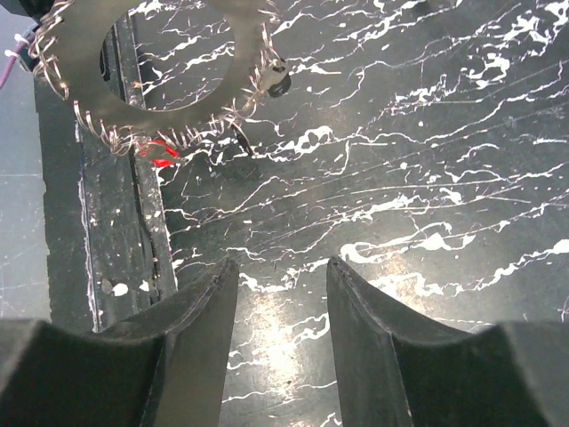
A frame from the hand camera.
measured depth of pixel (x=86, y=201) = 41.4 cm
Euclidean distance pixel (x=132, y=53) to pixel (x=196, y=132) = 28.7 cm
pixel (x=254, y=253) range from camera = 35.2 cm
Euclidean pixel (x=230, y=289)–pixel (x=254, y=253) = 22.1 cm
depth to pixel (x=230, y=289) = 13.1 cm
pixel (x=295, y=102) camera range = 38.8 cm
pixel (x=196, y=132) z-depth = 26.7 cm
